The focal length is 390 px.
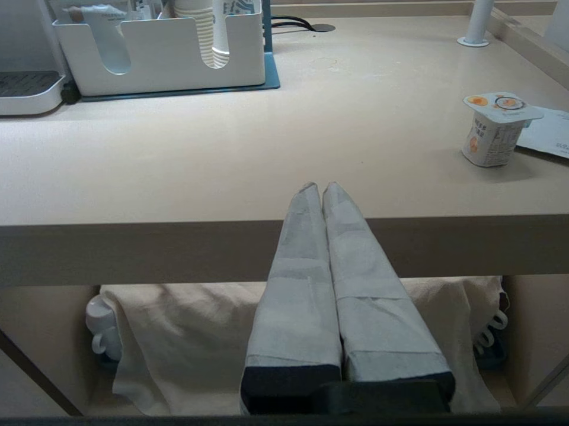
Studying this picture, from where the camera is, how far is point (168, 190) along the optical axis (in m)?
0.40

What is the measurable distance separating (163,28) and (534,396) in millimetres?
840

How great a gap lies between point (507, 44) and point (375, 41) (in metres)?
0.24

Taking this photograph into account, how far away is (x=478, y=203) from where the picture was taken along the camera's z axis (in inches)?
14.72

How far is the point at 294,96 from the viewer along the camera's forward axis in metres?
0.56

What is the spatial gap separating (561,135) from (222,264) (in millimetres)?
419

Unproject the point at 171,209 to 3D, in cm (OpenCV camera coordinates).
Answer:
(-11.0, -0.3, 37.6)

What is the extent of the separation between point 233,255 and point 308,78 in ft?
1.14

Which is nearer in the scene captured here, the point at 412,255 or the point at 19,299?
the point at 412,255

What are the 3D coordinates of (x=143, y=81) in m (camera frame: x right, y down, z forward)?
(-0.204, -0.191, 0.561)

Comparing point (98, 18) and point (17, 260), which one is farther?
point (98, 18)

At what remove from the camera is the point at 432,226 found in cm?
36.9

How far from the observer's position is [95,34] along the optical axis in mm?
520

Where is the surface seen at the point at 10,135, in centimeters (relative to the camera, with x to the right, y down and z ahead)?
(-35.3, -9.9, 49.7)

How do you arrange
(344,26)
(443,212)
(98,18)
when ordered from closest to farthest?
(443,212)
(98,18)
(344,26)

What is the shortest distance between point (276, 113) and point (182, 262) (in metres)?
0.24

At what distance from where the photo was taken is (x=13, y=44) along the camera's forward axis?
1.841 ft

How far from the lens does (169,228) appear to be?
36.7cm

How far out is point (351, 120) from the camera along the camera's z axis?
1.650ft

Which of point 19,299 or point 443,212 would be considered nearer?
point 443,212

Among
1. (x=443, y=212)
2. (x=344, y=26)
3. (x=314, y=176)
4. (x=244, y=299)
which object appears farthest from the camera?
(x=344, y=26)

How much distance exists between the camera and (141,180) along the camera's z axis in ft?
1.36

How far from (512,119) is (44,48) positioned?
62.1 centimetres
